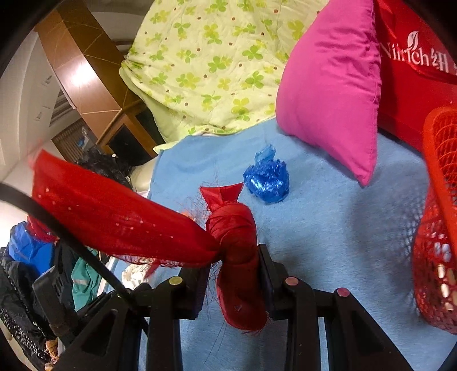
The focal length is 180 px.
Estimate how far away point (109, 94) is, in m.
0.724
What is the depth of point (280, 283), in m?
0.077
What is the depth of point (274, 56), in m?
0.613
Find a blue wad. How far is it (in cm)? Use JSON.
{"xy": [267, 179], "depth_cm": 26.5}
